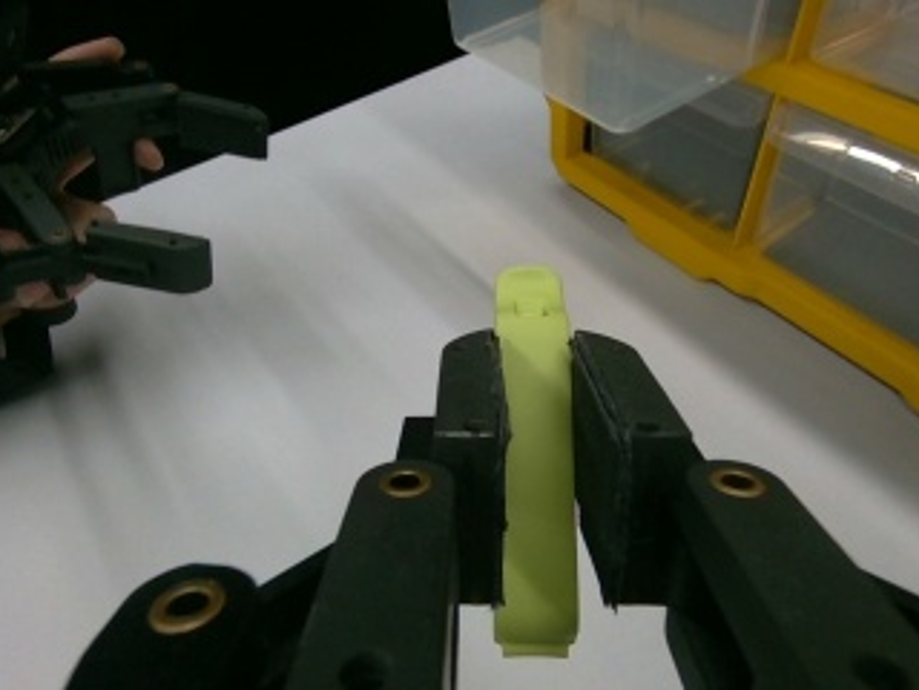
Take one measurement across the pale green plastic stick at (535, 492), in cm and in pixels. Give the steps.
Physical size ≈ 6.4 cm
Edge pixels: (535, 268), (535, 654)
Size in the image = 654 − 268 = 386 px
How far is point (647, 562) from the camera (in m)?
0.077
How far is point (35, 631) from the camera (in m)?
0.245
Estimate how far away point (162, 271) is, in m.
0.219
